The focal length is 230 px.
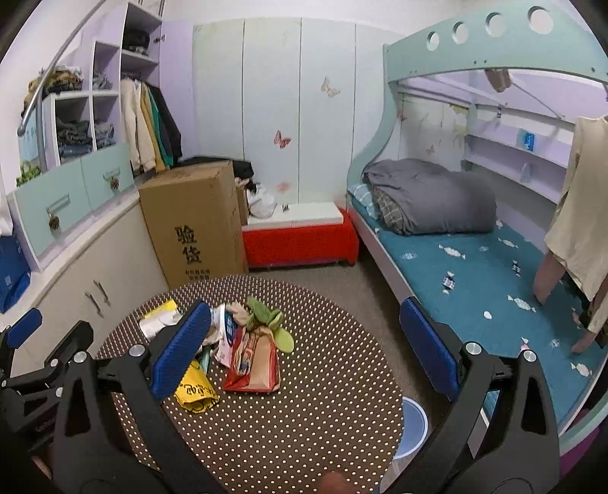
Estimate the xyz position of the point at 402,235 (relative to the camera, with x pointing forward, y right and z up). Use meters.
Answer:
(1.273, 0.556, -0.002)

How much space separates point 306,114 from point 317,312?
4.829 feet

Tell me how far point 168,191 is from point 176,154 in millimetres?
425

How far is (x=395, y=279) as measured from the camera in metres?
1.072

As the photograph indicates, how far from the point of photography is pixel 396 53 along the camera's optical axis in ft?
3.804

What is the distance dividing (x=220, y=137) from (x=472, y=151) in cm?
213.9

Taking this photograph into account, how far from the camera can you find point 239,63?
1.270 meters

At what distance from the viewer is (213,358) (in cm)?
34.4

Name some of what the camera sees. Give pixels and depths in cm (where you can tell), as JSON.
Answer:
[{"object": "pale blue bin", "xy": [412, 426]}, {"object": "yellow packet", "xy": [195, 393], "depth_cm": 24.1}, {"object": "bunk bed", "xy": [474, 258], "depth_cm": 103.8}, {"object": "red bag", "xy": [252, 358], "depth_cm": 30.1}]

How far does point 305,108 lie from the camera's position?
1498mm

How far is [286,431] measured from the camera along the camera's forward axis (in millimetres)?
238

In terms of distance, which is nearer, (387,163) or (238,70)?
(238,70)

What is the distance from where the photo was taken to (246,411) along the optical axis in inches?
10.40

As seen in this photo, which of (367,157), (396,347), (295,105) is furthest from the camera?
(367,157)

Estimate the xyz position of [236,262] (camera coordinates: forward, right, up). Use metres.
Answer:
(1.232, -0.374, -0.153)

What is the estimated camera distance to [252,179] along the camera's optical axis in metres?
1.698

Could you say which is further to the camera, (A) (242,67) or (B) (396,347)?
(A) (242,67)

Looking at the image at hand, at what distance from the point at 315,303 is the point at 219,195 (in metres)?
0.755
